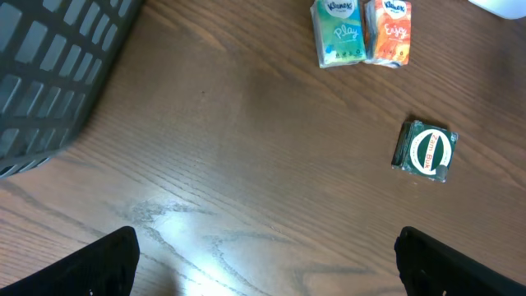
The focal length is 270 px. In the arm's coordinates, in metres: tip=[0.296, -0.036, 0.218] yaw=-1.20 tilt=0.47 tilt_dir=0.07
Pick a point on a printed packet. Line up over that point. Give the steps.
Printed packet: at (388, 12)
Spot straight below the gripper: (236, 174)
Offset right in the image ≈ 0.168 m
Offset up in the image ≈ 0.188 m
Image right, in the arm's axes = (cos(yaw), sin(yaw)) = (cos(-1.20), sin(-1.20)) = (0.362, -0.932)
Image up, in the arm's axes = (-sin(yaw), cos(yaw)) = (0.932, 0.362)
Move = offset right * image right + offset up * image up = 0.168 * (0.362, -0.932) + 0.188 * (0.932, 0.362) = (0.236, -0.089) m
Target = tip + move = (0.296, -0.036) + (0.236, -0.089) = (0.532, -0.125) m
Length of the move = sqrt(0.236^2 + (-0.089)^2) = 0.252 m
Lined up before the move (within 0.02 m)? 0.252 >= 0.02, so no
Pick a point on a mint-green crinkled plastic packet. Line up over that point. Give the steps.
Mint-green crinkled plastic packet: at (337, 17)
Spot straight below the gripper: (236, 174)
Offset right in the image ≈ 0.111 m
Offset up in the image ≈ 0.180 m
Image right, in the arm's axes = (cos(yaw), sin(yaw)) = (cos(-1.20), sin(-1.20)) = (0.362, -0.932)
Image up, in the arm's axes = (-sin(yaw), cos(yaw)) = (0.932, 0.362)
Move = offset right * image right + offset up * image up = 0.111 * (0.362, -0.932) + 0.180 * (0.932, 0.362) = (0.208, -0.038) m
Target = tip + move = (0.296, -0.036) + (0.208, -0.038) = (0.504, -0.074) m
Length of the move = sqrt(0.208^2 + (-0.038)^2) = 0.211 m
Lined up before the move (within 0.02 m)? 0.211 >= 0.02, so no
